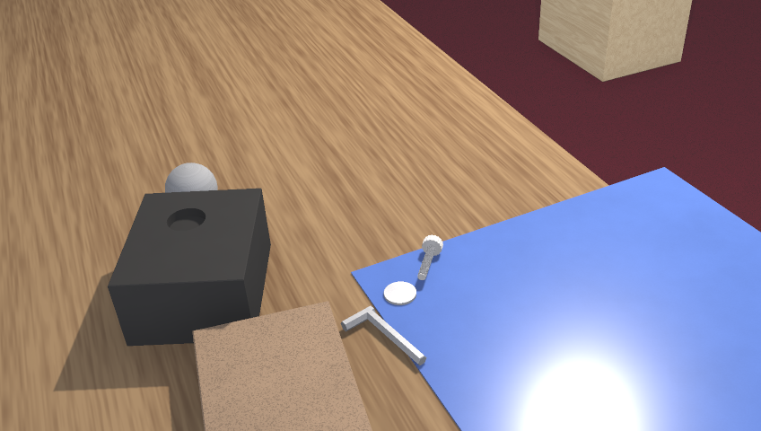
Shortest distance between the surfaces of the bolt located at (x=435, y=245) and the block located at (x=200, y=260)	10.6cm
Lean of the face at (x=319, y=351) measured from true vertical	90 deg
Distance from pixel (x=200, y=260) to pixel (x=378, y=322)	11.8cm
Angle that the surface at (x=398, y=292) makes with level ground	0 deg
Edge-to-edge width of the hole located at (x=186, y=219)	2.6cm
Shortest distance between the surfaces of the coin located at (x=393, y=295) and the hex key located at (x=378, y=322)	1.5cm
